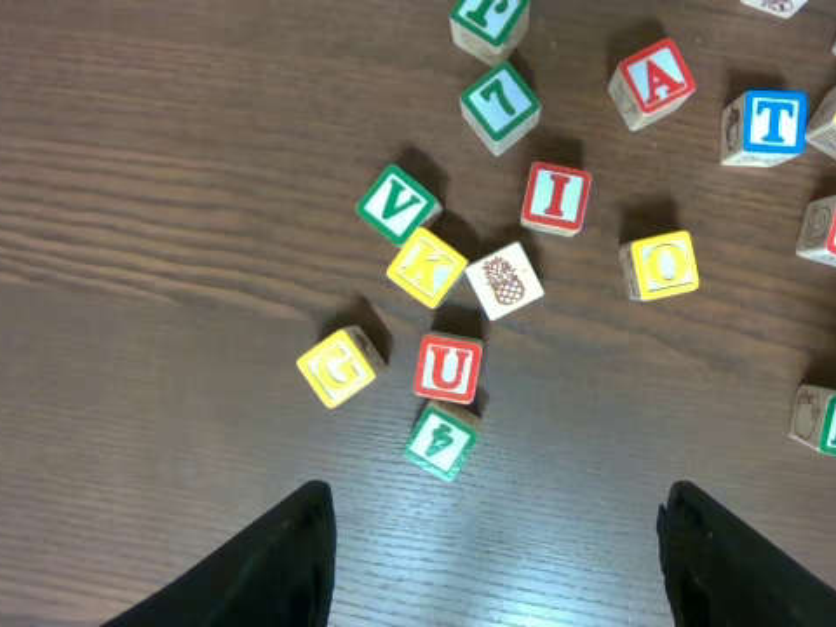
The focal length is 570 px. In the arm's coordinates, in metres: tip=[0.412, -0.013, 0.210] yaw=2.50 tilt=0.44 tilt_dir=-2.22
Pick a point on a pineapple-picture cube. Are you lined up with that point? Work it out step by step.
Pineapple-picture cube: at (502, 277)
Spot straight below the gripper: (490, 370)
Error right in the image ~ 0.006 m
Error up in the image ~ 0.049 m
Image right, in the arm's axes = (cos(yaw), sin(yaw)) = (cos(2.50), sin(2.50)) = (-0.801, 0.598)
Image up, in the arm's axes = (-sin(yaw), cos(yaw)) = (-0.598, -0.801)
Move = error right * image right + error up * image up = 0.006 * (-0.801, 0.598) + 0.049 * (-0.598, -0.801) = (-0.034, -0.036) m
Target = tip + move = (0.412, -0.013) + (-0.034, -0.036) = (0.378, -0.049) m
Length of the move = sqrt((-0.034)**2 + (-0.036)**2) = 0.050 m
Lined up (within 0.02 m)? 0.050 >= 0.02, so no
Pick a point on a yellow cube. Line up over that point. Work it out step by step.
Yellow cube: at (340, 366)
Spot straight below the gripper: (490, 370)
Error right in the image ~ -0.074 m
Error up in the image ~ 0.004 m
Image right, in the arm's axes = (cos(yaw), sin(yaw)) = (cos(2.50), sin(2.50)) = (-0.801, 0.598)
Image up, in the arm's axes = (-sin(yaw), cos(yaw)) = (-0.598, -0.801)
Move = error right * image right + error up * image up = -0.074 * (-0.801, 0.598) + 0.004 * (-0.598, -0.801) = (0.057, -0.047) m
Target = tip + move = (0.412, -0.013) + (0.057, -0.047) = (0.469, -0.060) m
Length of the move = sqrt(0.057**2 + (-0.047)**2) = 0.074 m
Lined up already (within 0.02 m)? 0.074 >= 0.02, so no
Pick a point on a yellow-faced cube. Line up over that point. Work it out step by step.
Yellow-faced cube: at (657, 258)
Spot straight below the gripper: (490, 370)
Error right in the image ~ 0.082 m
Error up in the image ~ 0.059 m
Image right, in the arm's axes = (cos(yaw), sin(yaw)) = (cos(2.50), sin(2.50)) = (-0.801, 0.598)
Image up, in the arm's axes = (-sin(yaw), cos(yaw)) = (-0.598, -0.801)
Move = error right * image right + error up * image up = 0.082 * (-0.801, 0.598) + 0.059 * (-0.598, -0.801) = (-0.101, 0.002) m
Target = tip + move = (0.412, -0.013) + (-0.101, 0.002) = (0.311, -0.011) m
Length of the move = sqrt((-0.101)**2 + 0.002**2) = 0.101 m
Lined up already (within 0.02 m)? 0.101 >= 0.02, so no
